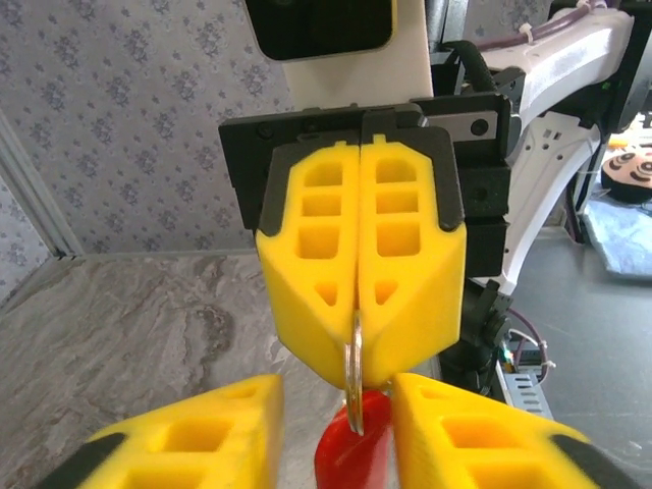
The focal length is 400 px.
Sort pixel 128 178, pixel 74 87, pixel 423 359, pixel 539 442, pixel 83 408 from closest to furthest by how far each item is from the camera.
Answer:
pixel 539 442 < pixel 423 359 < pixel 83 408 < pixel 74 87 < pixel 128 178

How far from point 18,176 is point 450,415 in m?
0.921

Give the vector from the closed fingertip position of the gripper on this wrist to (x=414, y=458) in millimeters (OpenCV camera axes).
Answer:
(13, 1, -25)

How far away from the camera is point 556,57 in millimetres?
302

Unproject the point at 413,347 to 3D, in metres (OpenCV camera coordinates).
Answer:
(0.018, 0.023, 0.089)

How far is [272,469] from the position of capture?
0.080 m

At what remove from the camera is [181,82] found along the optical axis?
0.648 m

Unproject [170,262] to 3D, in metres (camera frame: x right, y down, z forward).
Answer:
(-0.303, 0.032, 0.755)

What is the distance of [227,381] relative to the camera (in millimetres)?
537

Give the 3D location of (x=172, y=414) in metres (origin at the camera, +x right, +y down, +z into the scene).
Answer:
(-0.028, 0.030, 0.070)

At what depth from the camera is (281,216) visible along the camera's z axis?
101 mm

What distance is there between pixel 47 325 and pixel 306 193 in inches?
28.62

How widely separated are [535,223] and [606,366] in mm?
243

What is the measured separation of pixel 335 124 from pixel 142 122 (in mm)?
674

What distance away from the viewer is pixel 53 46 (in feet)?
2.041

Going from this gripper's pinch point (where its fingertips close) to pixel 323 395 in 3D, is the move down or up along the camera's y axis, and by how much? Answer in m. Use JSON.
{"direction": "down", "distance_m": 0.157}

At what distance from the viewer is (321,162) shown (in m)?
0.112

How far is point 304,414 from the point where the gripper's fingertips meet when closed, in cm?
43.6

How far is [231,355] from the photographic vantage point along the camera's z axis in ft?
1.874

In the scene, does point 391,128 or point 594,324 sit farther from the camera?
point 594,324

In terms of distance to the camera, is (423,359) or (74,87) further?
(74,87)

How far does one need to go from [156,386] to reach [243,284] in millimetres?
213

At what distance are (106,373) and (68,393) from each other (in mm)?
50

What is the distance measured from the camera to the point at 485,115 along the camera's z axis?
13.7 centimetres

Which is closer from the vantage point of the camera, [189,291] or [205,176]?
[189,291]

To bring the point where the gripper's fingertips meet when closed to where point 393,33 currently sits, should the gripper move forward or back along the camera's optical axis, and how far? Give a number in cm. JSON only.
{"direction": "forward", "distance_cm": 2.4}

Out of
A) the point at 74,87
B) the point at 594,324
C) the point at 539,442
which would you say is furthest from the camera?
the point at 74,87
